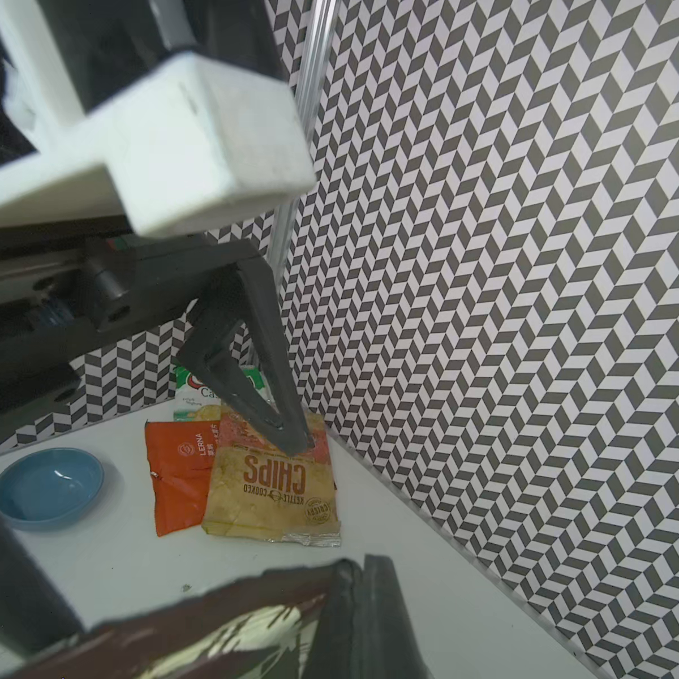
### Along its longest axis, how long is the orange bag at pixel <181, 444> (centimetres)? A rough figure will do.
18

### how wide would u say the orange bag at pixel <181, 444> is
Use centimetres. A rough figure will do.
9

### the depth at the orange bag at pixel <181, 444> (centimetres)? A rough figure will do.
64

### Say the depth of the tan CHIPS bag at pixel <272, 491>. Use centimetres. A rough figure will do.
61

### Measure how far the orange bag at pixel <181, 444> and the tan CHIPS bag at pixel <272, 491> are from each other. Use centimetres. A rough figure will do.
17

